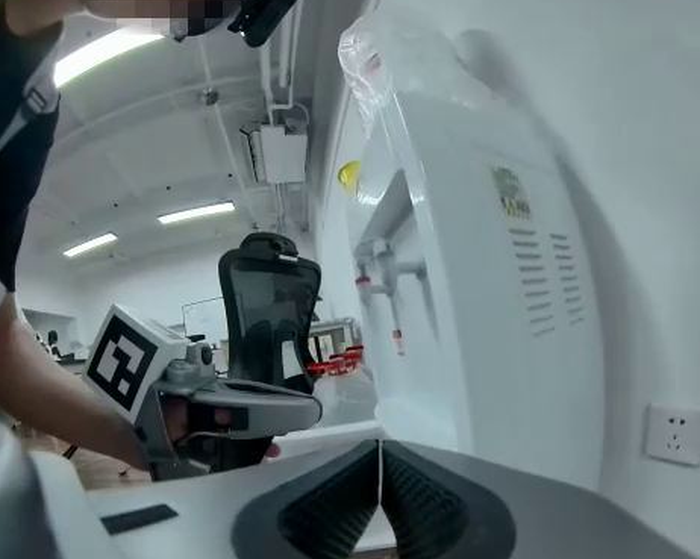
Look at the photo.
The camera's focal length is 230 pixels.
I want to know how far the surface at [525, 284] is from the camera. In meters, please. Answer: 0.193 m
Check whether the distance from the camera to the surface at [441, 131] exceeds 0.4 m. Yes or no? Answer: no
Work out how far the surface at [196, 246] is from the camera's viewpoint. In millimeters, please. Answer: 4426 mm
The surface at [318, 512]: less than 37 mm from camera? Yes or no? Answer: no
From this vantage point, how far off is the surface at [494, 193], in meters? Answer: 0.212 m
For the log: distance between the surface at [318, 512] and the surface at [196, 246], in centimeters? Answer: 544.8 cm
